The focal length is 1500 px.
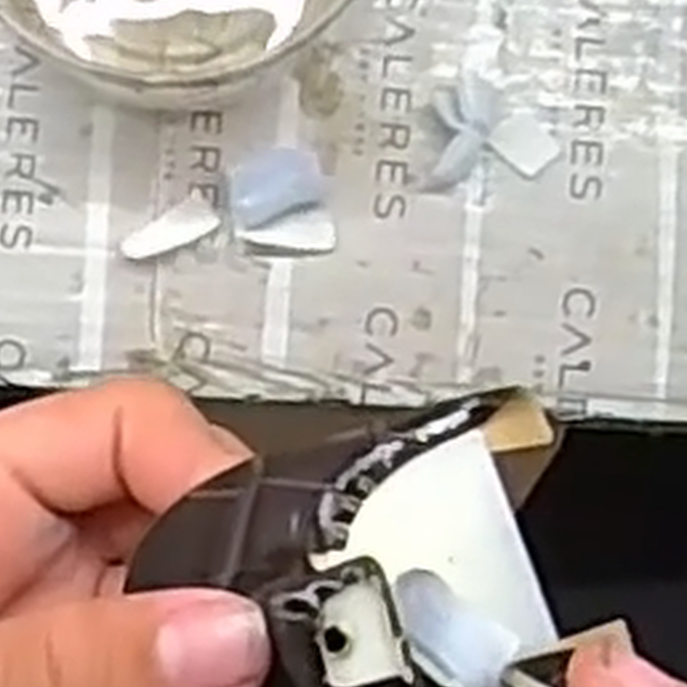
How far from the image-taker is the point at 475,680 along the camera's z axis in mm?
203

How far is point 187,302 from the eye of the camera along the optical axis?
16.82 inches

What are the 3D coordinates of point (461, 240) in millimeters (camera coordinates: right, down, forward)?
(34, -30, 436)

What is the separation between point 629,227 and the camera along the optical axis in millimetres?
439

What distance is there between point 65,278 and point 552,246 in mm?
140

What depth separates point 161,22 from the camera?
0.427 m

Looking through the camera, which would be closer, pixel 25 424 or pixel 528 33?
pixel 25 424

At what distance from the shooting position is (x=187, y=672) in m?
0.210

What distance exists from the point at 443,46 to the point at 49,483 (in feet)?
0.770

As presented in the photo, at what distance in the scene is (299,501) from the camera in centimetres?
22.8

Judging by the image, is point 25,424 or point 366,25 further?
point 366,25

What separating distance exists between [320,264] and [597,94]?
3.77 inches

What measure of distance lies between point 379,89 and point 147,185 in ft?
0.240

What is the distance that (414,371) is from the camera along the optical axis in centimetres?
43.3

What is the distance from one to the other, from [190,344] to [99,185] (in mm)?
53

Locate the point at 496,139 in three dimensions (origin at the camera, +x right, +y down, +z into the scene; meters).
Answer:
(0.044, -0.059, 0.437)

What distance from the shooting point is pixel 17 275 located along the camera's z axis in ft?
1.386

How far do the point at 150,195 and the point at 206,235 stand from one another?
0.020m

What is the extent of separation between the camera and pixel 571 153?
1.440 feet

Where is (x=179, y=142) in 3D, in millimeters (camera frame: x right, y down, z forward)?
(-48, -58, 431)
